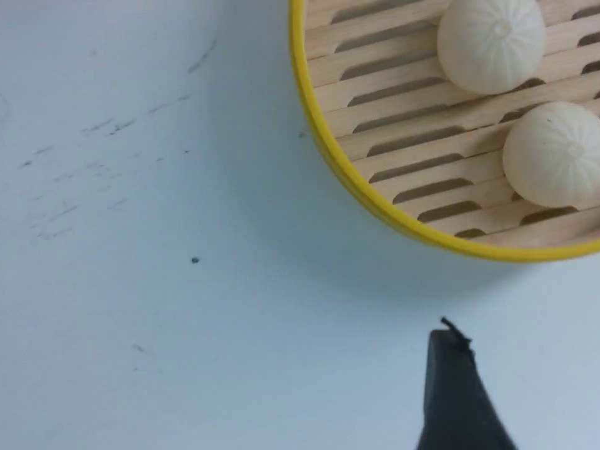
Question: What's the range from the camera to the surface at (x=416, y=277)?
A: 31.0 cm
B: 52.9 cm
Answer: A: 31.0 cm

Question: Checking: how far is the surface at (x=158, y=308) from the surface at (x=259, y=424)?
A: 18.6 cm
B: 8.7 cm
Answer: B: 8.7 cm

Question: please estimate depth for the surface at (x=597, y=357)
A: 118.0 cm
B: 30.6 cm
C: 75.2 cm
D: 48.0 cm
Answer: B: 30.6 cm

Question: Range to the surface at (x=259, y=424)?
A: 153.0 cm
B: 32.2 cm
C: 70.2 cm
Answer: B: 32.2 cm

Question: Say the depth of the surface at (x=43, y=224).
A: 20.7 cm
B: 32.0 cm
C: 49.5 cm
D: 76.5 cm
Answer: B: 32.0 cm

